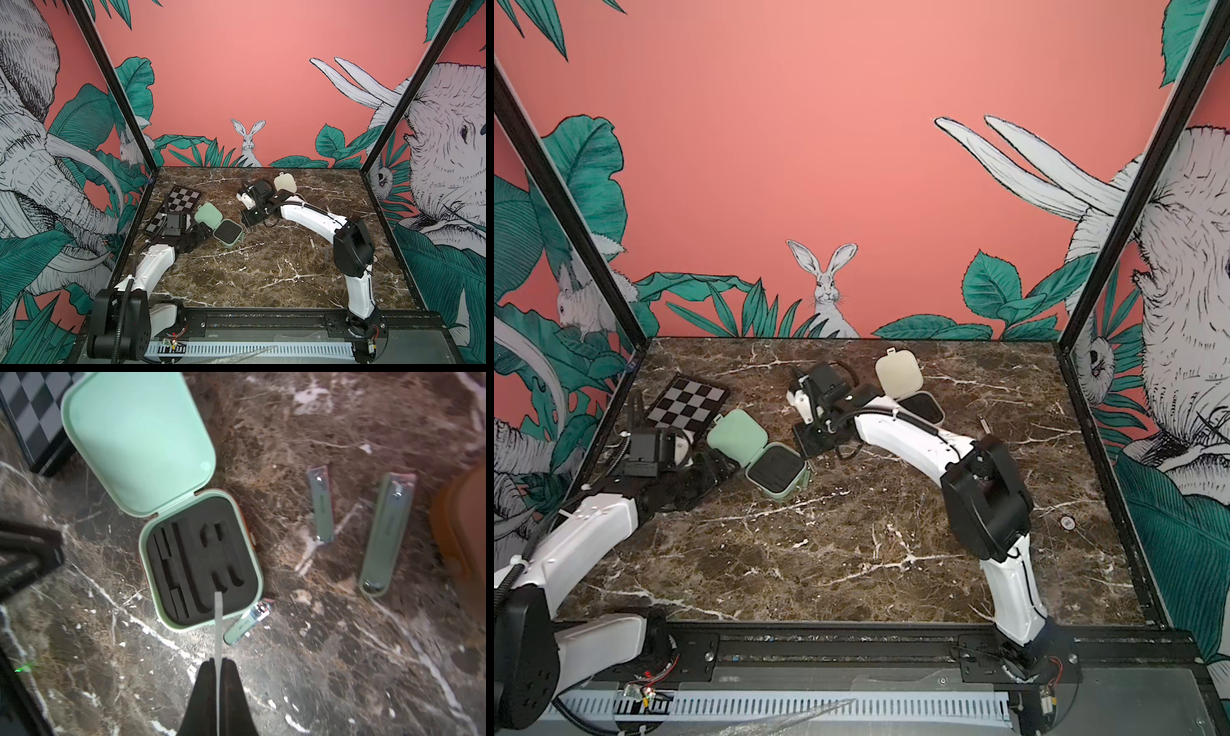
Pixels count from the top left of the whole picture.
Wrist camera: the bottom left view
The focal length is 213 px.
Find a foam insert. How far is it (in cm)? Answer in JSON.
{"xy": [196, 566], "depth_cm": 20.7}
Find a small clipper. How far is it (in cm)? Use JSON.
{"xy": [321, 504], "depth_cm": 17.3}
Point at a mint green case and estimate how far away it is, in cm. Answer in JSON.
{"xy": [137, 438], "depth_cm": 18.5}
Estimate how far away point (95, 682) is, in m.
0.257
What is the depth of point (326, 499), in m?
0.171
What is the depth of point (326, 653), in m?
0.177
